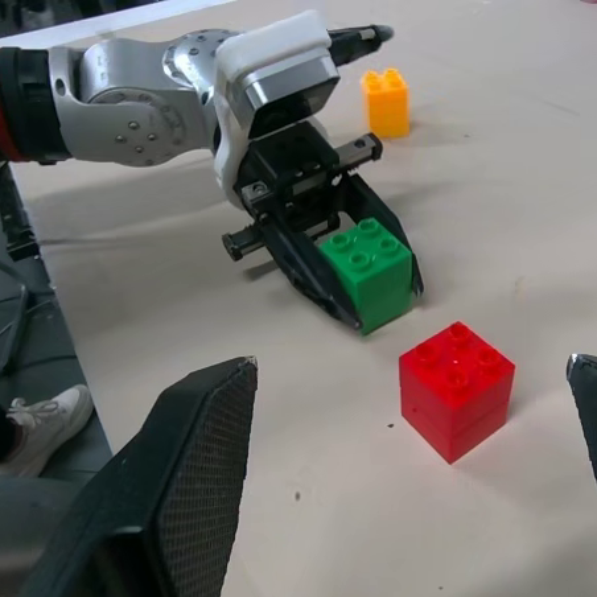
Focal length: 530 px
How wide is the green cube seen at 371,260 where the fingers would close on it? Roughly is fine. Around 0.03 m
